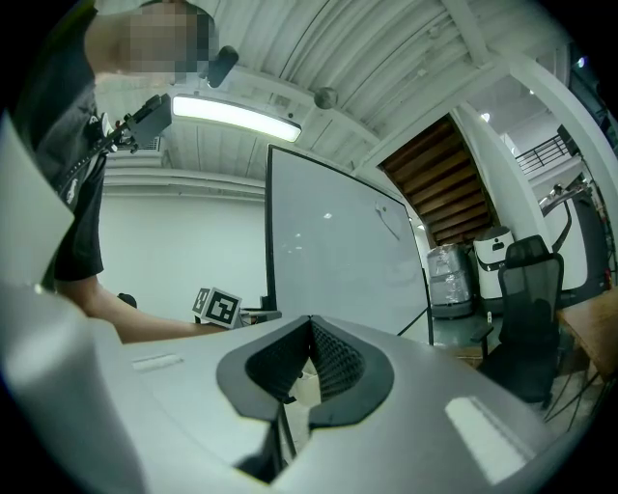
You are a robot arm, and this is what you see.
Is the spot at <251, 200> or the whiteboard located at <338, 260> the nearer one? the whiteboard located at <338, 260>
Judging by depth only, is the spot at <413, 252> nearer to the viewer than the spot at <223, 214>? Yep
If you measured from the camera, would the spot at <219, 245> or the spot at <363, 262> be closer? The spot at <363, 262> is nearer.
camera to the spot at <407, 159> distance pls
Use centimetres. Approximately 172 cm.
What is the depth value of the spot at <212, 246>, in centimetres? 182 cm.
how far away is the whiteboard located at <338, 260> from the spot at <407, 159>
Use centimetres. 221 cm
